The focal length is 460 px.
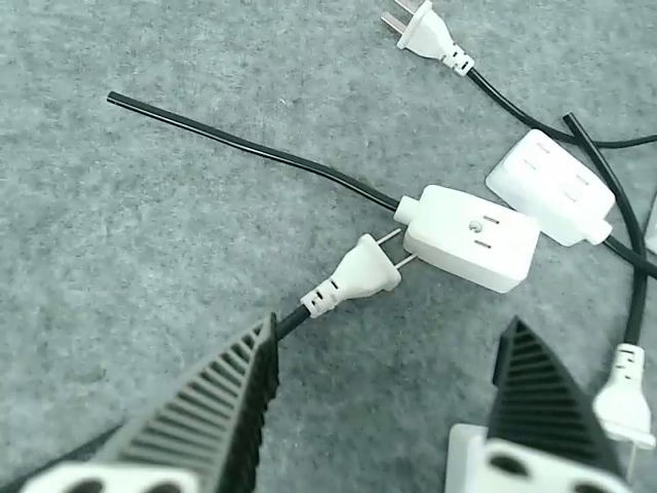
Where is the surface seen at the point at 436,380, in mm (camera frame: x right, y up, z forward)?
(44, -54, 187)

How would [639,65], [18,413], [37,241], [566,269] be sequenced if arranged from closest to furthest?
[18,413]
[37,241]
[566,269]
[639,65]

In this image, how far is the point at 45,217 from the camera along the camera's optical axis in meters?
0.18

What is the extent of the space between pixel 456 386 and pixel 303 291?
0.07 meters

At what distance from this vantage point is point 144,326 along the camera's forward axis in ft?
0.58

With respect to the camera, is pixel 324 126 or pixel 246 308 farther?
pixel 324 126

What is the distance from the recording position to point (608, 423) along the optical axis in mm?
177

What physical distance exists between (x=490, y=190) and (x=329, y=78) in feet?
0.31

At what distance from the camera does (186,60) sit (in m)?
0.22

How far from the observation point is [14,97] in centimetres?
20.0

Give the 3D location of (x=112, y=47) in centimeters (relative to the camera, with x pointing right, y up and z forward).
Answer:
(-9.9, 9.3, 21.6)

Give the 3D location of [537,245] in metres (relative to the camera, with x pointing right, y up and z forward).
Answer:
(0.097, 0.001, 0.215)

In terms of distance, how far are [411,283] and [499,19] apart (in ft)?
0.55

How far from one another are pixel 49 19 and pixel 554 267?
261 mm

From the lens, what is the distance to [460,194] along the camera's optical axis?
19.6cm

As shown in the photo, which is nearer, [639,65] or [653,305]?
[653,305]

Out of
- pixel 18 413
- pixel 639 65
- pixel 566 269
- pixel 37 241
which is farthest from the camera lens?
pixel 639 65

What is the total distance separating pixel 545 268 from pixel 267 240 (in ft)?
0.41

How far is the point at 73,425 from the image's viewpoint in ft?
0.53

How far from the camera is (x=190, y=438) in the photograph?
0.267 feet

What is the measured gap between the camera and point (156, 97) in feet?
0.69

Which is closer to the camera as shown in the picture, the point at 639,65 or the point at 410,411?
the point at 410,411

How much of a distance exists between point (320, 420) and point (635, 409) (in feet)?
0.40
